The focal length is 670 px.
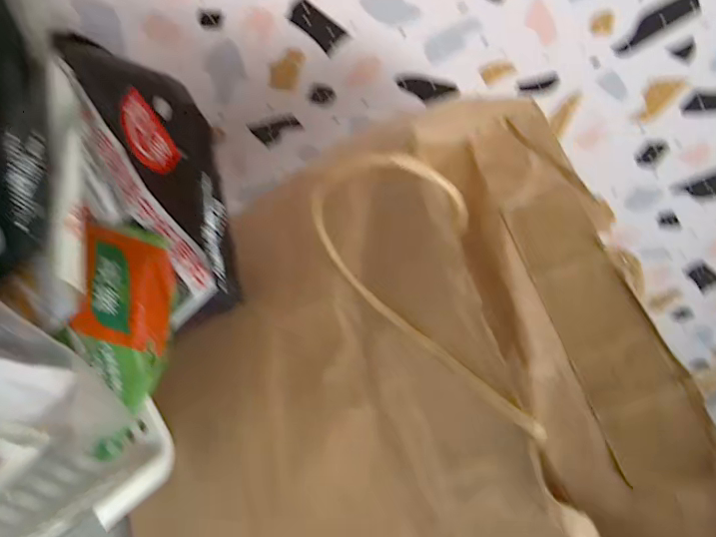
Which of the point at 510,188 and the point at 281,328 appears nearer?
the point at 281,328

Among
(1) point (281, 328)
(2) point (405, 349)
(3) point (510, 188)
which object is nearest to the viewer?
(2) point (405, 349)

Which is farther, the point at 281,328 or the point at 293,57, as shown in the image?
the point at 293,57

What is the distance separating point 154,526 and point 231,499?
3.03 inches

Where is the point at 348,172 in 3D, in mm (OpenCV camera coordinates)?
(-7, -44, 333)

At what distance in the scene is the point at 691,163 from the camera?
0.657 meters

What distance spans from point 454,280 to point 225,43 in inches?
11.45

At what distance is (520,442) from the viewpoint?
0.282 meters

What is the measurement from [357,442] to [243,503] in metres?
0.086

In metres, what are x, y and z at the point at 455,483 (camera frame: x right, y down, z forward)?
(0.035, 0.080, 0.293)

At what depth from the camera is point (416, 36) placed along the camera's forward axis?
51.5 centimetres

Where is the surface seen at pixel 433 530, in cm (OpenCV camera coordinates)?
(2.7, 9.9, 29.6)

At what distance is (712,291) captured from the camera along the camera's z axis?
0.813m

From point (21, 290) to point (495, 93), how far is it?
0.424 m

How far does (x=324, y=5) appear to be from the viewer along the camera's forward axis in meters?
0.484

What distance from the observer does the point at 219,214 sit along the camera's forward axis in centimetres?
35.3

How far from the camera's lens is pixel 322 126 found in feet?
1.888

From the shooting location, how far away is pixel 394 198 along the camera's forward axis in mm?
327

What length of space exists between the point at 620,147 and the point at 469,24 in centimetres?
19.1

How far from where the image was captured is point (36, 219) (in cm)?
23.5

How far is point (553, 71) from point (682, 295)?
357 mm

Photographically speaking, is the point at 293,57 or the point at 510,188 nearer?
the point at 510,188

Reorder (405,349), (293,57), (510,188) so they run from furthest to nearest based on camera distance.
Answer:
1. (293,57)
2. (510,188)
3. (405,349)
